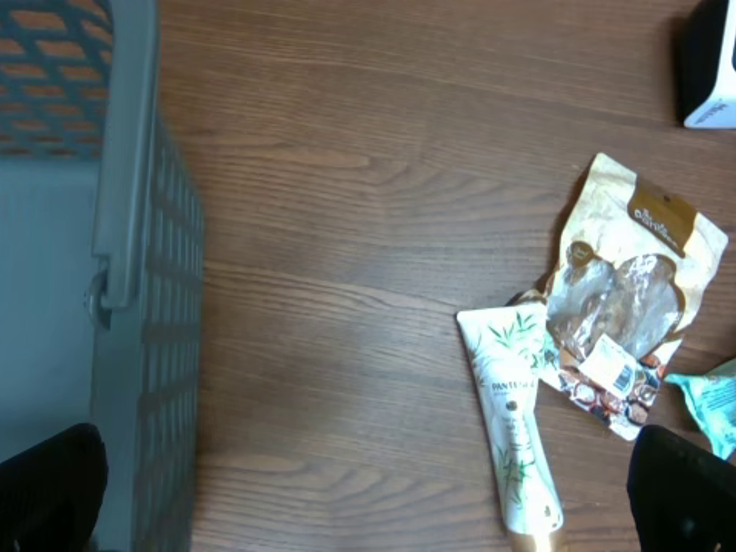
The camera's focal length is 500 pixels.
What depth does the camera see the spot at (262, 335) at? The camera is separated from the spot at (262, 335) by 45.0 cm.
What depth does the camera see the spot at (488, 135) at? The camera is separated from the spot at (488, 135) by 48.5 cm.
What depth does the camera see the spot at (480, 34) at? The camera is separated from the spot at (480, 34) by 49.5 cm.
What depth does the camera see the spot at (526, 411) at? The camera is separated from the spot at (526, 411) by 42.1 cm.
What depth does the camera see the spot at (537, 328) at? The camera is separated from the spot at (537, 328) by 43.6 cm.
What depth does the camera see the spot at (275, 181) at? The camera is separated from the spot at (275, 181) by 46.3 cm.
